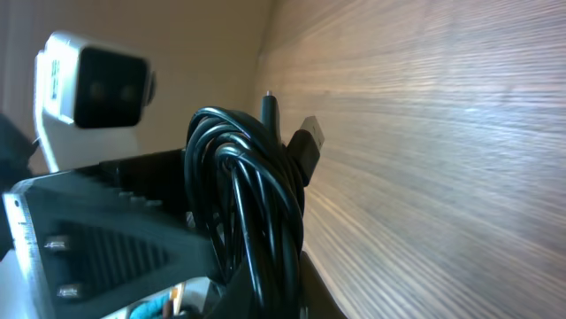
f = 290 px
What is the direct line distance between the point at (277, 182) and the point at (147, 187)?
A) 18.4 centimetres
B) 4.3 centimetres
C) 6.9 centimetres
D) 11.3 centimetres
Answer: D)
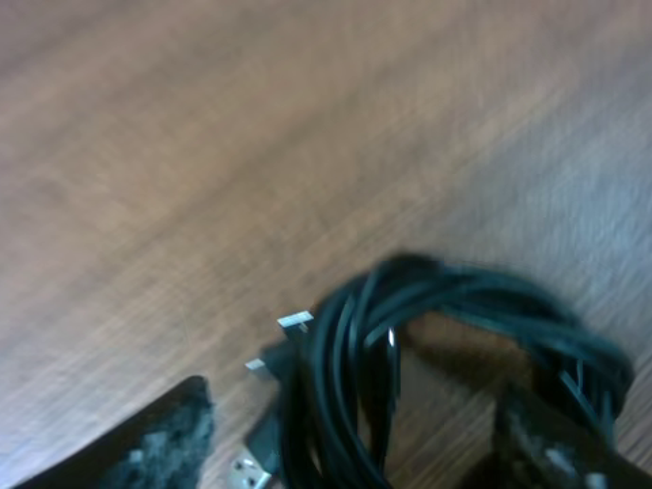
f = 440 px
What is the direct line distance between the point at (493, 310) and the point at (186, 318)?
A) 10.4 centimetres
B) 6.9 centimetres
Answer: A)
